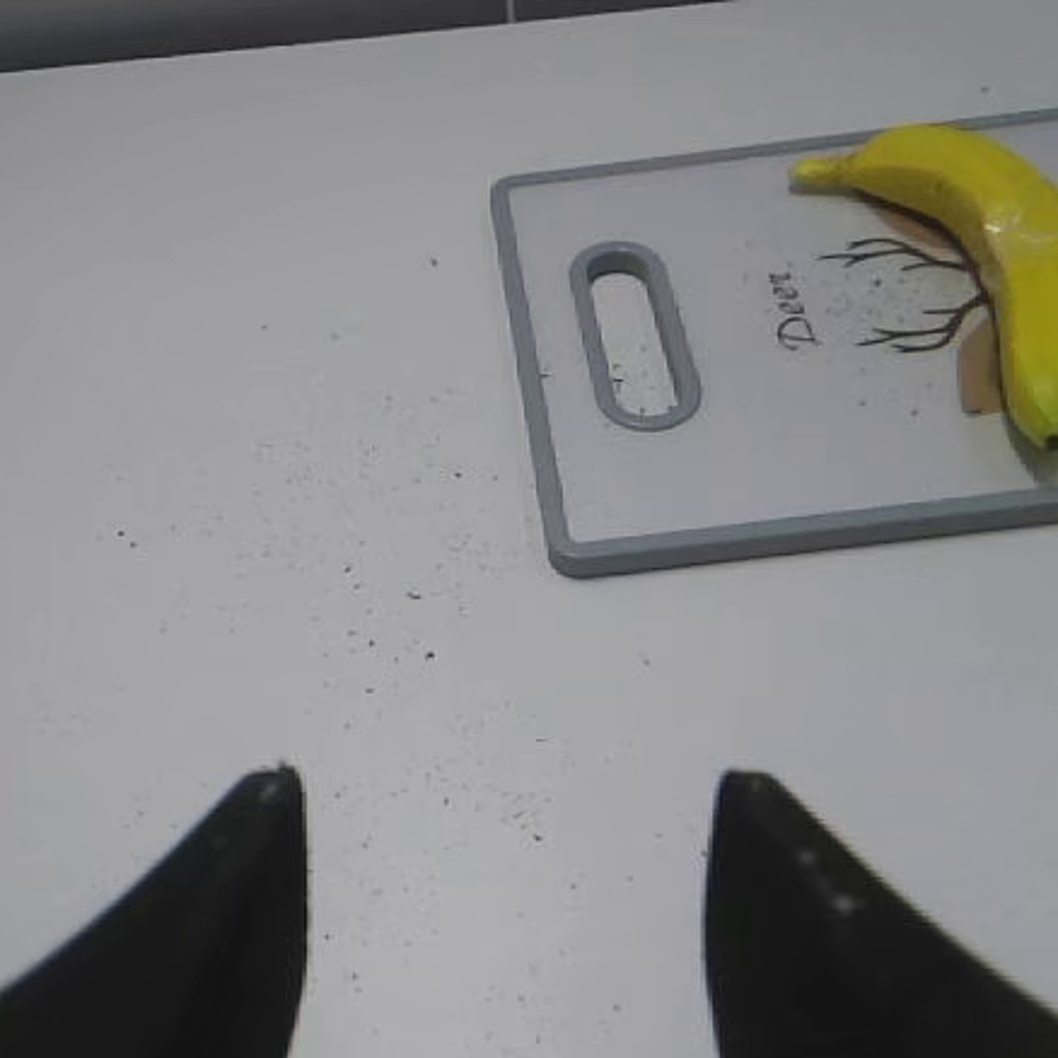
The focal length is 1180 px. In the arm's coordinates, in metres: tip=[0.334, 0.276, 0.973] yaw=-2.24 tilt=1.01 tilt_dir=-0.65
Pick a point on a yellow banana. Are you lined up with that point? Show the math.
Yellow banana: pixel (1010, 269)
Going straight down, the gripper lands: below the picture
Gap right in the picture ~ 0.187 m
Gap up in the picture ~ 0.306 m
Picture right, in the arm's axes = (cos(yaw), sin(yaw)) = (cos(-2.24), sin(-2.24)) = (-0.620, -0.784)
Picture up, in the arm's axes = (-sin(yaw), cos(yaw)) = (0.784, -0.620)
Move = gap right * picture right + gap up * picture up = 0.187 * (-0.620, -0.784) + 0.306 * (0.784, -0.620) = (0.124, -0.336) m
Target = tip + move = (0.334, 0.276) + (0.124, -0.336) = (0.458, -0.060) m
Distance to move = sqrt(0.124**2 + (-0.336)**2) = 0.358 m
Lined up (within 0.02 m)? 0.358 >= 0.02, so no
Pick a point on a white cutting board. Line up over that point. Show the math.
White cutting board: pixel (721, 498)
Going straight down, the gripper lands: below the picture
Gap right in the picture ~ 0.075 m
Gap up in the picture ~ 0.221 m
Picture right, in the arm's axes = (cos(yaw), sin(yaw)) = (cos(-2.24), sin(-2.24)) = (-0.620, -0.784)
Picture up, in the arm's axes = (-sin(yaw), cos(yaw)) = (0.784, -0.620)
Move = gap right * picture right + gap up * picture up = 0.075 * (-0.620, -0.784) + 0.221 * (0.784, -0.620) = (0.127, -0.196) m
Target = tip + move = (0.334, 0.276) + (0.127, -0.196) = (0.461, 0.080) m
Distance to move = sqrt(0.127**2 + (-0.196)**2) = 0.234 m
Lined up already (within 0.02 m)? 0.234 >= 0.02, so no
